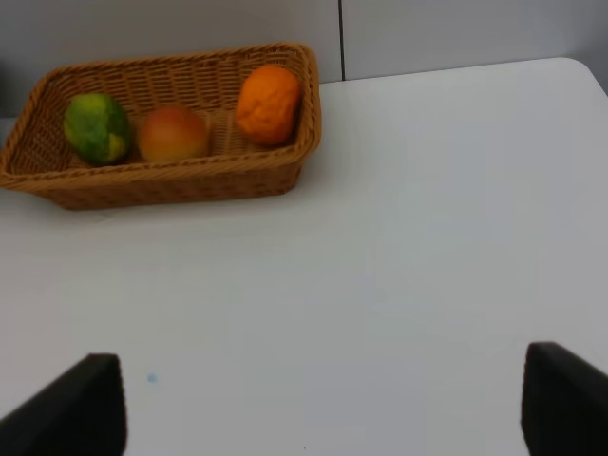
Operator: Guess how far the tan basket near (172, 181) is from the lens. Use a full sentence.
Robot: Relative to the camera, the tan basket near (172, 181) sits at a depth of 20.1 in.
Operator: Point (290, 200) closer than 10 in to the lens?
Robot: Nope
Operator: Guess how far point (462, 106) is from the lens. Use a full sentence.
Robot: The z-distance from the camera to point (462, 106) is 24.4 in.
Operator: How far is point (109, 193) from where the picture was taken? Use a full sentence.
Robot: The estimated depth of point (109, 193) from the camera is 20.7 in.
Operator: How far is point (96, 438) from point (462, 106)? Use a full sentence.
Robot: Point (96, 438) and point (462, 106) sit about 22.8 in from each other.
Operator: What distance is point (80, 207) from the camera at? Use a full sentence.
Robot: From the lens, point (80, 207) is about 21.9 in away.
